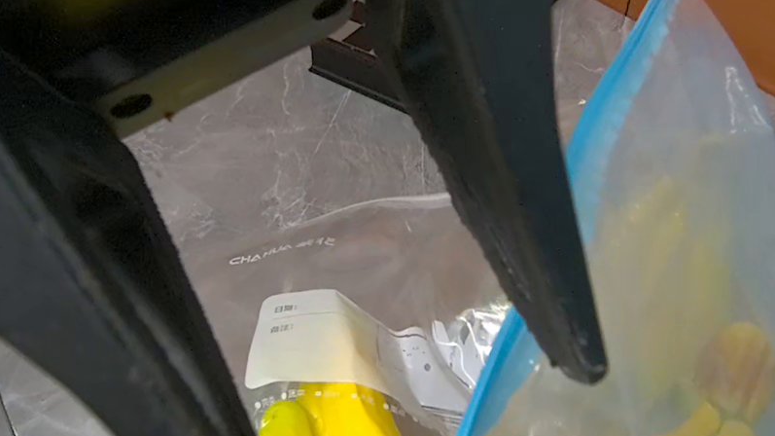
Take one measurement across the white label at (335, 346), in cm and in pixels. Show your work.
Physical span ≈ 11.3 cm
Opposite edges: (255, 334), (442, 362)
Span in the image = √((442 − 255)² + (362 − 334)²) = 189 px
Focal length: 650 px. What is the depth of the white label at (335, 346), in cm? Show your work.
Depth = focal length × physical span / span in the image = 650 × 11.3 / 189 = 38.9 cm
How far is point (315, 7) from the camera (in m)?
0.117
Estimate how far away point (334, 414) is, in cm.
33.1
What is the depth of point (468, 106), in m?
0.085
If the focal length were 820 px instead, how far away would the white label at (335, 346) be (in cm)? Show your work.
Depth = focal length × physical span / span in the image = 820 × 11.3 / 189 = 49.0 cm
